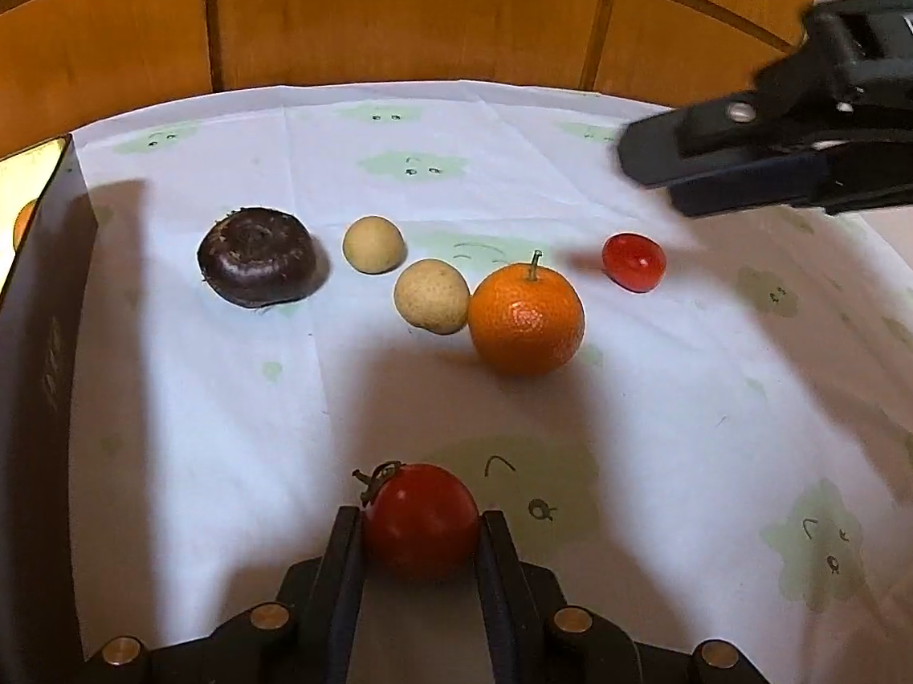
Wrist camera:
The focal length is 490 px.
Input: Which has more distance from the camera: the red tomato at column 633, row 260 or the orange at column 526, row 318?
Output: the red tomato
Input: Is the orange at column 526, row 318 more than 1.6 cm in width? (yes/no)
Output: yes
